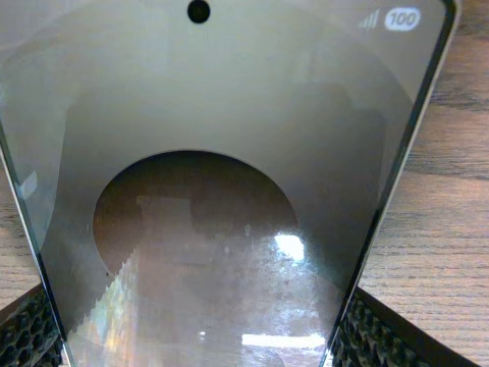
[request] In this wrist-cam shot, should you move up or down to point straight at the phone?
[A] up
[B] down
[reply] [A] up
